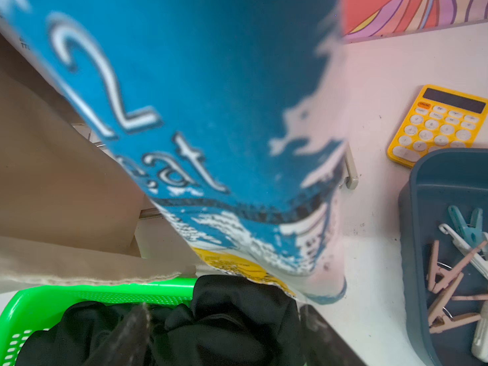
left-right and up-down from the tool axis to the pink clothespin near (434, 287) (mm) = right 251, then down 125
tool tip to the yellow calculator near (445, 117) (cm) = 44.5
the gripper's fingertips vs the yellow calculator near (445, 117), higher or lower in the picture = lower
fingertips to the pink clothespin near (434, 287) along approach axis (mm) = 128
